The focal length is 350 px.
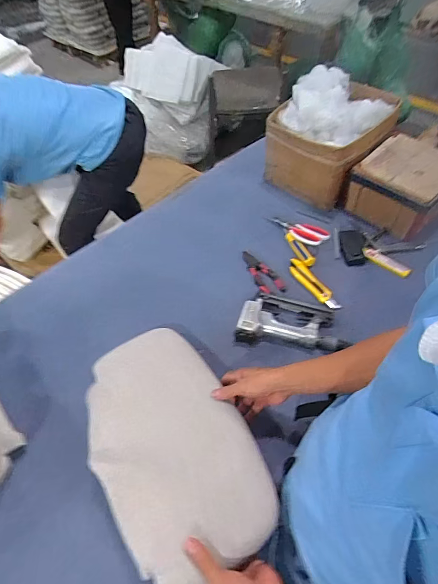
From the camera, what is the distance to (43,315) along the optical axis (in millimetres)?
868

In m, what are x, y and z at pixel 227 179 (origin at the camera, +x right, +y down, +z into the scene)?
(0.026, -0.357, 1.117)

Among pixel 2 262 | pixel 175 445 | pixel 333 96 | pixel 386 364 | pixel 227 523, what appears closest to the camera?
pixel 386 364

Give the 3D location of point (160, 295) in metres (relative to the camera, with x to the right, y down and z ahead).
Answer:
(-0.144, 0.009, 0.870)

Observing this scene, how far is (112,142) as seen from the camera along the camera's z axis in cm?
123.5

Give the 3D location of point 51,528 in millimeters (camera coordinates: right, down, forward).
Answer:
(-272, 384, 573)

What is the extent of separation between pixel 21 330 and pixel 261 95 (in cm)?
180.6

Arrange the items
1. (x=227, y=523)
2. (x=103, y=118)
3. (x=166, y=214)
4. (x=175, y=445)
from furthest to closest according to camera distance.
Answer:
(x=103, y=118), (x=166, y=214), (x=175, y=445), (x=227, y=523)

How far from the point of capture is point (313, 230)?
3.069 ft

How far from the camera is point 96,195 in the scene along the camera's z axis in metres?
1.53

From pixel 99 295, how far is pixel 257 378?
48.4 cm

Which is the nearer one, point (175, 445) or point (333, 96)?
point (175, 445)

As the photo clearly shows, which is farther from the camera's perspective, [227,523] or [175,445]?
[175,445]

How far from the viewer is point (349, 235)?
92.1cm

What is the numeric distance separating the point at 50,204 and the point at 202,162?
3.682ft

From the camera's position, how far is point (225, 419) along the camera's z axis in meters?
0.60

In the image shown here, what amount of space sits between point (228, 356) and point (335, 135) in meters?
0.62

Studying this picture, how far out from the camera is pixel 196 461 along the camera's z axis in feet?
1.79

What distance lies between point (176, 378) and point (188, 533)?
0.26 meters

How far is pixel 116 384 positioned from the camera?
68.4 centimetres

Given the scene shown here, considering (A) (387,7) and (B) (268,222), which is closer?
(B) (268,222)

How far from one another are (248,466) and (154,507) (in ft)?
0.48

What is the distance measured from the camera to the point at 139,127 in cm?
140.9
